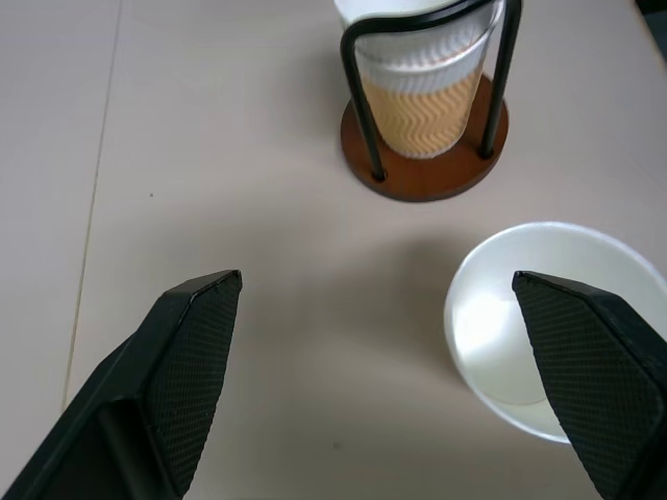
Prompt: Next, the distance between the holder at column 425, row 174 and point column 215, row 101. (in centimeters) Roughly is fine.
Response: 18 centimeters.

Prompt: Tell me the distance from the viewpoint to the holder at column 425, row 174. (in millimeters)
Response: 250 millimeters.

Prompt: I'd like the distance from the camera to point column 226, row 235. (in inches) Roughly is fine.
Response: 11 inches.

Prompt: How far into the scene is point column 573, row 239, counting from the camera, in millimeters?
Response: 160 millimeters.

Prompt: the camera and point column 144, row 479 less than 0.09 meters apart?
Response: Yes.

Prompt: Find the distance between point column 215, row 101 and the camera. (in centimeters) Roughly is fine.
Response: 32 centimeters.

